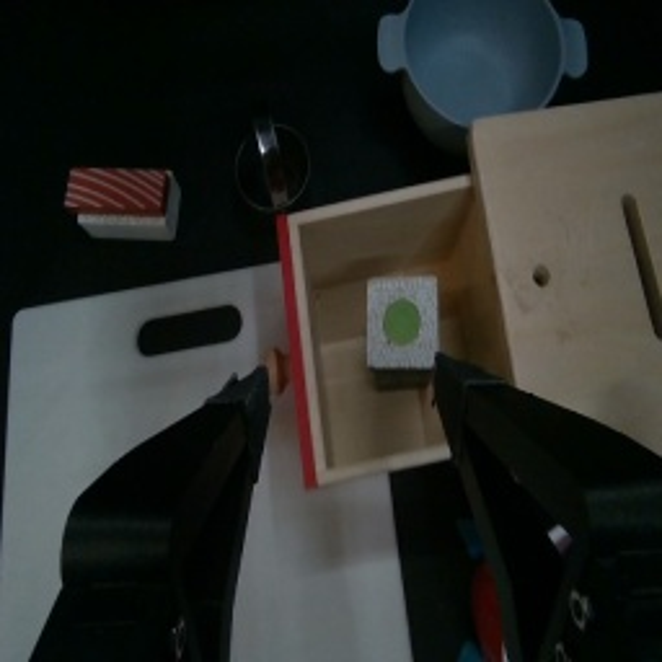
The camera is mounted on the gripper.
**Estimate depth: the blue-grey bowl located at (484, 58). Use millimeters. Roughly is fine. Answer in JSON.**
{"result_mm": 345}

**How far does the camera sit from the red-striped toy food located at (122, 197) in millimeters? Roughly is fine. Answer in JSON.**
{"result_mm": 297}

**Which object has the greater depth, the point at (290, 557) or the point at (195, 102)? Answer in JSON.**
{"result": "point at (195, 102)"}

